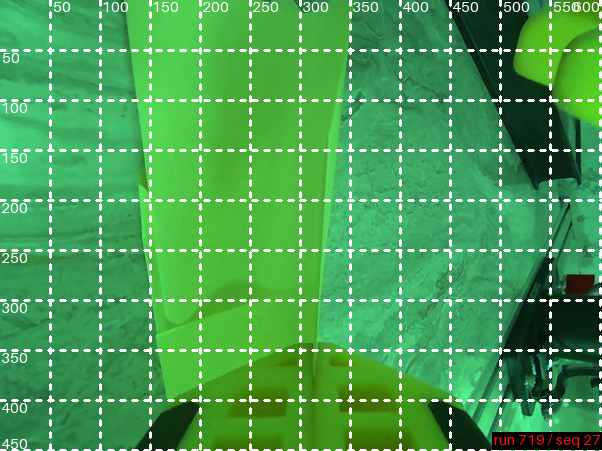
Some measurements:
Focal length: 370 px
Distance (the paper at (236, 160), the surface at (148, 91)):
3.2 centimetres
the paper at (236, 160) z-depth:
11.7 centimetres
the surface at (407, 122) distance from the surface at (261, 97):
10.8 centimetres
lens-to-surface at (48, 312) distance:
7.8 centimetres
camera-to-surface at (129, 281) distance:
9.1 centimetres
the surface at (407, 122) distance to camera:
20.4 centimetres
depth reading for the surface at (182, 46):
10.5 centimetres
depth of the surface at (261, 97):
12.5 centimetres
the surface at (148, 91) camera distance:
9.8 centimetres
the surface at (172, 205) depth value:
10.1 centimetres
